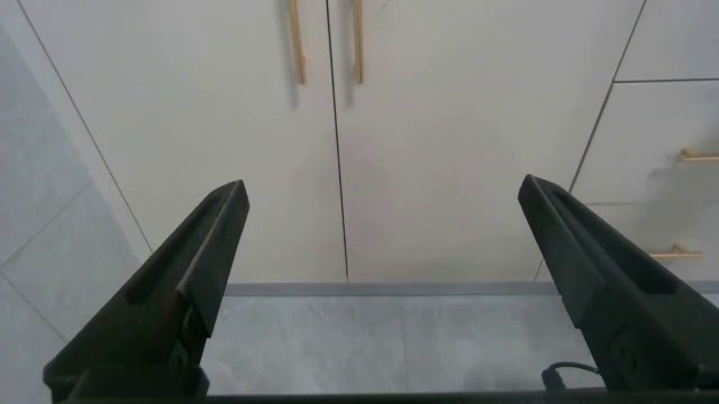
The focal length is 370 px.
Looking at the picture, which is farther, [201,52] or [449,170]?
[449,170]

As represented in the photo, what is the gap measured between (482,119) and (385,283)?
0.402m

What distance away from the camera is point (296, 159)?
1.977 feet

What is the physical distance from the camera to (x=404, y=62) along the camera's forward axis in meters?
0.504

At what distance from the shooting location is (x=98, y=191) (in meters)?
0.637

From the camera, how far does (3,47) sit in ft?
1.584

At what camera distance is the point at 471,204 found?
65.9cm

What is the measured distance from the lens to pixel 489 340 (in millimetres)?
800

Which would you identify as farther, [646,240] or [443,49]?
[646,240]

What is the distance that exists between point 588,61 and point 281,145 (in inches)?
17.97

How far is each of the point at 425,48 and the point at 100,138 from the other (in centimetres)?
52.0

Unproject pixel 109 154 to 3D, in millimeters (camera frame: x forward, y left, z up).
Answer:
(598, 413, 87)

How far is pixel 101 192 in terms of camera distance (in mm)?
645

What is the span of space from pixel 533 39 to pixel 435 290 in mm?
569

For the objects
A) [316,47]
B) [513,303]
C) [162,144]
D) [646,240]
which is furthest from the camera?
[513,303]

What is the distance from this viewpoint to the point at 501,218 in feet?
2.221

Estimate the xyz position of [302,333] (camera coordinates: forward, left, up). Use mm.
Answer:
(815, 129, -280)
